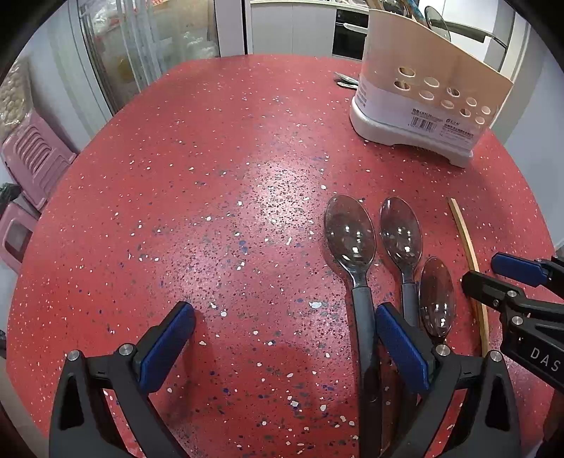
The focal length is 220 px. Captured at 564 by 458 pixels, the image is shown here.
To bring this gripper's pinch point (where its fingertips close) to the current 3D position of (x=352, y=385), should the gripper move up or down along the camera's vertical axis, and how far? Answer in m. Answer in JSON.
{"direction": "down", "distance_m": 0.042}

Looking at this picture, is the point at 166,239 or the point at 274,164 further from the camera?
the point at 274,164

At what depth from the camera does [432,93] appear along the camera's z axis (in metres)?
0.122

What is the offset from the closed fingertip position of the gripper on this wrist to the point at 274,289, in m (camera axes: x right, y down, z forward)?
(-0.006, -0.008, -0.011)

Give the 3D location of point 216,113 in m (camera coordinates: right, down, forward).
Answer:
(-0.079, -0.148, 0.213)

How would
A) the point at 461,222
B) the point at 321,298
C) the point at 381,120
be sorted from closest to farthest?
the point at 321,298 < the point at 461,222 < the point at 381,120

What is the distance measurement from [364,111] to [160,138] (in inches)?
8.49

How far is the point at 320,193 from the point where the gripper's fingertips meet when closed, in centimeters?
7.7

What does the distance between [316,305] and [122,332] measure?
0.124 meters

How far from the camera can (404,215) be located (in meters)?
0.129

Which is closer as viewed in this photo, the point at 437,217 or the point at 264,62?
the point at 437,217

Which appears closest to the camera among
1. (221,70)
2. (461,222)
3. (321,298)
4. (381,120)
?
(321,298)

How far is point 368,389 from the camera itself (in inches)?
3.36

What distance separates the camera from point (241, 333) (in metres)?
0.107

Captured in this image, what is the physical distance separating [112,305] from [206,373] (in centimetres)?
8.1

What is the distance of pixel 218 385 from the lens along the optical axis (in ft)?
0.305

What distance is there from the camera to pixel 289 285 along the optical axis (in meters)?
0.121

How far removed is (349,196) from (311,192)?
0.028 metres

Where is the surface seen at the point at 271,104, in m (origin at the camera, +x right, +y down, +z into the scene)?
(-0.016, -0.162, 0.221)

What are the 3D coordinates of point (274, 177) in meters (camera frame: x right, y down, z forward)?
(-0.007, -0.048, 0.159)

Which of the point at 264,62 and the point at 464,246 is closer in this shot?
the point at 464,246

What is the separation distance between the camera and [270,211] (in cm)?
14.4

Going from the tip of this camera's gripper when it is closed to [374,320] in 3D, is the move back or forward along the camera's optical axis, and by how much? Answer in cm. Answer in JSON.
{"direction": "back", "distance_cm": 2.6}

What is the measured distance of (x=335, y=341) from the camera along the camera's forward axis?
0.105 m

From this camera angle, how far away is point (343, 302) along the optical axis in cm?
11.5

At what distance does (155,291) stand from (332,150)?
176mm

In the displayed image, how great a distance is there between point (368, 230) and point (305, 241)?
0.129ft
